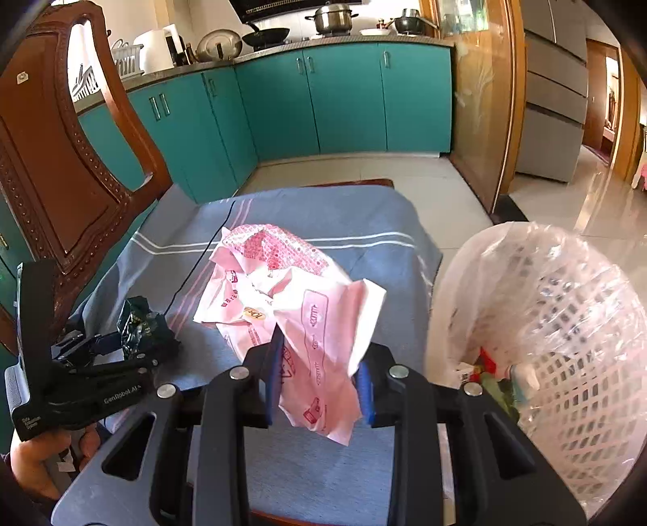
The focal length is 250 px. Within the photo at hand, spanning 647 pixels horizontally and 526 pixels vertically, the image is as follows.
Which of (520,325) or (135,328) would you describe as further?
(520,325)

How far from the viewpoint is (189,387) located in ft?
0.58

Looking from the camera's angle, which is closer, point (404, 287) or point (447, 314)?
point (447, 314)

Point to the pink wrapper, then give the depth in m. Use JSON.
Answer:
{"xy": [290, 319], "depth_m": 0.102}

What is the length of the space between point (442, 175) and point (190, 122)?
1318mm

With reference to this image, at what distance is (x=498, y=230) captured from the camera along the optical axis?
7.13 inches

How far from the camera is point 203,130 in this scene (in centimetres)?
93.1

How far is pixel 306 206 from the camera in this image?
1.081ft

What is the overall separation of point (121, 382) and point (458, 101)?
5.415 feet

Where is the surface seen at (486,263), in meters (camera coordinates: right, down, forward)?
(0.134, 0.001, 0.169)

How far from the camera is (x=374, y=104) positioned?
1.20 m

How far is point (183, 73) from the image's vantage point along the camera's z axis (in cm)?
70.4

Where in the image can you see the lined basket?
(566, 344)

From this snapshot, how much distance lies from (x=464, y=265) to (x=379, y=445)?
140 millimetres

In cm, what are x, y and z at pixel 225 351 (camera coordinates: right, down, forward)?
(-8.4, 7.9, 20.1)

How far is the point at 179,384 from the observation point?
7.06 inches

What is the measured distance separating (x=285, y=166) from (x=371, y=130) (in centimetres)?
59.8

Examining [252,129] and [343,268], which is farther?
[252,129]

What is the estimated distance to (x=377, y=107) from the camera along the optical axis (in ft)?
3.98
